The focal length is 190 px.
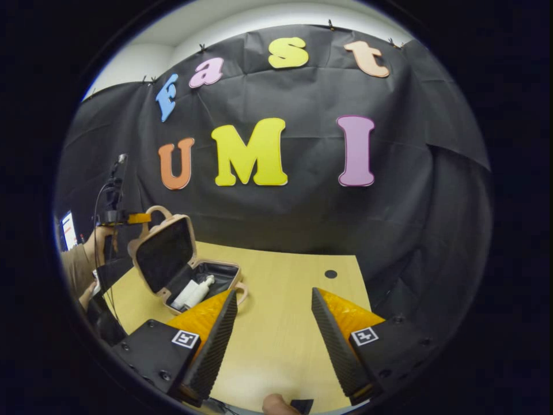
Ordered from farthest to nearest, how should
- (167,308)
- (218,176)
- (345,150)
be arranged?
(218,176), (345,150), (167,308)

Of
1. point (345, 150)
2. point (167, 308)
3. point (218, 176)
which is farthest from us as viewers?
point (218, 176)

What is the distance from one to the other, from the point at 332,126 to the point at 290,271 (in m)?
0.73

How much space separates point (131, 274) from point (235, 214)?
682 millimetres

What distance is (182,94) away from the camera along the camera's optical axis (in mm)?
773

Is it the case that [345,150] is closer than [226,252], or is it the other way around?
[345,150]

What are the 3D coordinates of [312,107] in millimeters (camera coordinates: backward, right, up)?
(-658, 156, 493)

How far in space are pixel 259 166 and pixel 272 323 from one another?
712mm

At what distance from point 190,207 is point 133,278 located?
1.851ft

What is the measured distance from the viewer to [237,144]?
30.58 inches

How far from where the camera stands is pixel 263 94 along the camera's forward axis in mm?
691

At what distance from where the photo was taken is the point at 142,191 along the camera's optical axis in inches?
41.23

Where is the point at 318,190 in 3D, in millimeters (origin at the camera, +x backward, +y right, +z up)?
(-754, 182, 83)

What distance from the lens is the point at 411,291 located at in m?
0.72

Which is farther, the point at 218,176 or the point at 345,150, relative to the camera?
the point at 218,176

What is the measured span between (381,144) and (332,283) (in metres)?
0.69

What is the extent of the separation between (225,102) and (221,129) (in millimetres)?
176

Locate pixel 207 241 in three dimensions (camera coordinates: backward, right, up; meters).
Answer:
(-0.999, -0.410, -0.230)

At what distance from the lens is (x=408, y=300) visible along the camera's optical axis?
0.71 m

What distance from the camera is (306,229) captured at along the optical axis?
0.83 m

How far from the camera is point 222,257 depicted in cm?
87.7

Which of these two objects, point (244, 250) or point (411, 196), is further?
point (244, 250)

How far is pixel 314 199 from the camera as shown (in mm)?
770
